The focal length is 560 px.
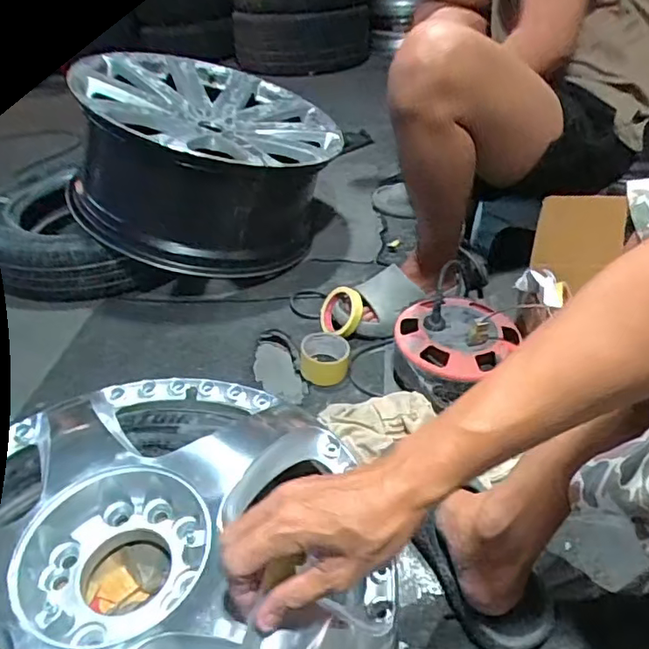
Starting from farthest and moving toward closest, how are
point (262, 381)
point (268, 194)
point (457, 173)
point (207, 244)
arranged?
point (268, 194) > point (207, 244) > point (262, 381) > point (457, 173)

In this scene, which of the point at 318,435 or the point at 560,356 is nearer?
the point at 560,356

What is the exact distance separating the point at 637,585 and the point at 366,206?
44.52 inches

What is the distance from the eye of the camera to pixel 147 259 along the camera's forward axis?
1.12m

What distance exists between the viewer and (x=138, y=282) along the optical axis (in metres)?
1.19

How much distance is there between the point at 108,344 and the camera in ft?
3.56

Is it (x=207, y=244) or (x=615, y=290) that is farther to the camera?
(x=207, y=244)

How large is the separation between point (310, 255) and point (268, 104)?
38.7cm

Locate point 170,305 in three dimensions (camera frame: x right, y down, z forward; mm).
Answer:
(-326, -40, 1181)

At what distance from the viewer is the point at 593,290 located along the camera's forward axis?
1.158 ft

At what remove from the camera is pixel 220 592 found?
40.5 centimetres

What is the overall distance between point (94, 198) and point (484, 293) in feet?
2.68

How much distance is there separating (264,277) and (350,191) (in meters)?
0.55

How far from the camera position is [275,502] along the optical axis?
0.38 meters

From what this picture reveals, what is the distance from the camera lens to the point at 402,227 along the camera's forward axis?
146.0cm

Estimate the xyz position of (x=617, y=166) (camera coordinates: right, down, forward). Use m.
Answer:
(0.516, -0.279, 0.987)

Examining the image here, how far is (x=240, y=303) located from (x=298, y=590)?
85.3 cm

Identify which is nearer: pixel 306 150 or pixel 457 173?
pixel 457 173

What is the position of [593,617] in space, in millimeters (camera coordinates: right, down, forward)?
(295, 322, 614)

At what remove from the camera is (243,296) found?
1.20 metres

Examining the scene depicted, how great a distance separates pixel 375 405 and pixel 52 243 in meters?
0.74

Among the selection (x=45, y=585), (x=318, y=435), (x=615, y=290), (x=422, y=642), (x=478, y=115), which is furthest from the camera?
(x=478, y=115)

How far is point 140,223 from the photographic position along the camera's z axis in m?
1.11
